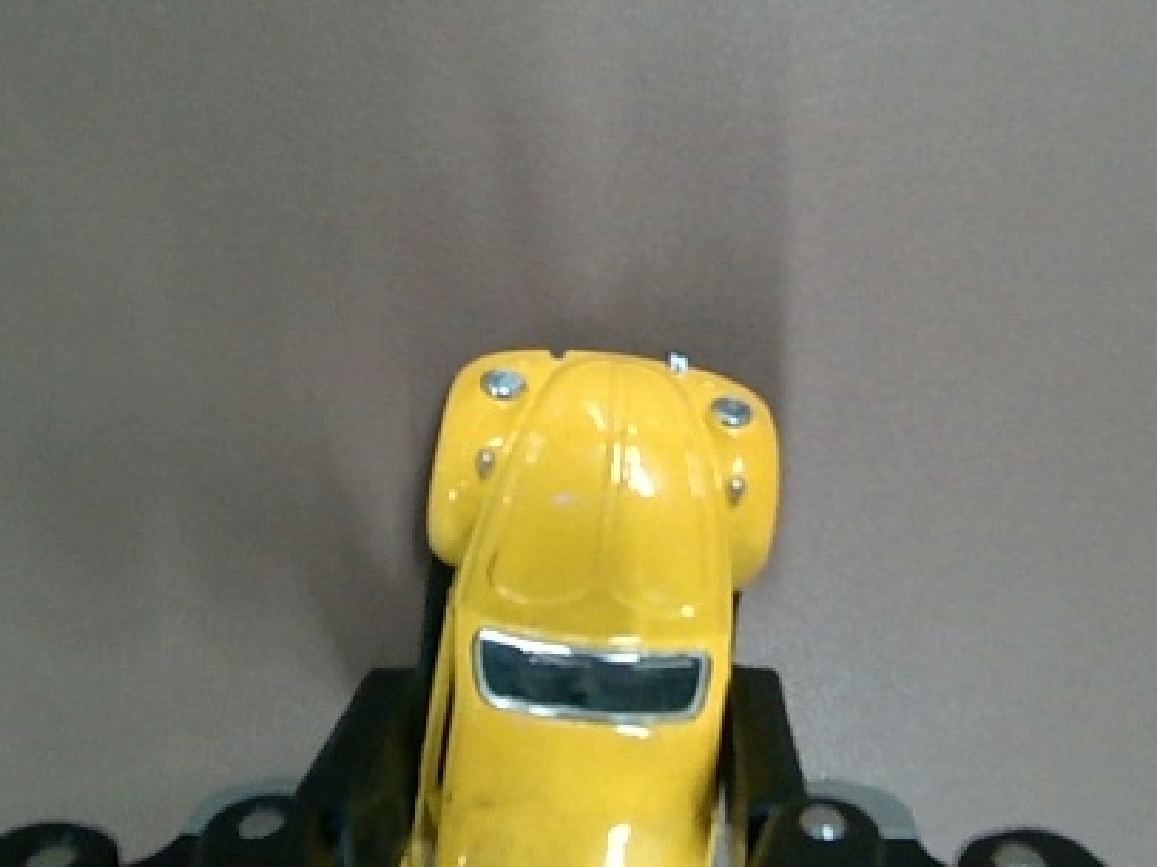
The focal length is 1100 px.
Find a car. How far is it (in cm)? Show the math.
Location: (581, 700)
Endpoints: (432, 670), (723, 699)
Apparent span = sqrt((723 - 432)^2 + (699 - 670)^2) = 292 px
Actual span: about 3.7 cm
Distance = focal length * actual span / apparent span = 1100 * 3.7 / 292 = 13.9 cm
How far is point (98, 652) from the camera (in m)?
0.158
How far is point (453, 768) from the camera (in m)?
0.134
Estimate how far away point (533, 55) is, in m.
0.155
